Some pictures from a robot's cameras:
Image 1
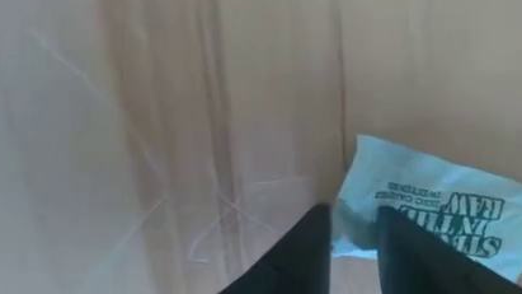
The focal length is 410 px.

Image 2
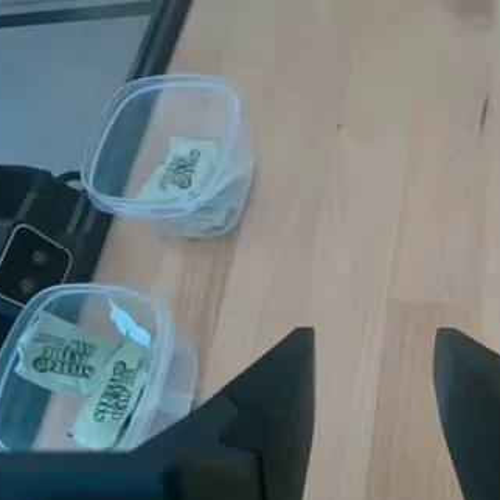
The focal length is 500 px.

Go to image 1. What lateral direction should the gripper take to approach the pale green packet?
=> right
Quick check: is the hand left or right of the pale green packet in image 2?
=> right
